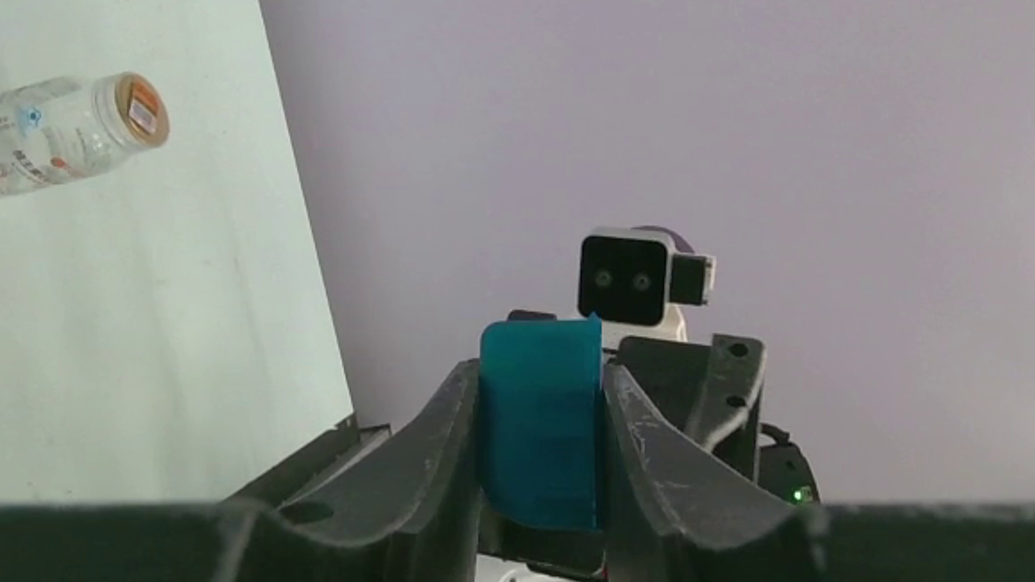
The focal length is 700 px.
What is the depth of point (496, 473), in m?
0.14
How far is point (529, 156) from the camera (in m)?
0.81
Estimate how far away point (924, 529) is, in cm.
3.8
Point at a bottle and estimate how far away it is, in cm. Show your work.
Pixel: (61, 131)
Endpoints: (51, 79), (77, 180)
Span in pixels = sqrt((77 - 51)^2 + (180 - 79)^2) = 104 px
Real span: about 5.0 cm
Distance from the camera = focal length * real span / span in pixels = 700 * 5.0 / 104 = 33.7 cm
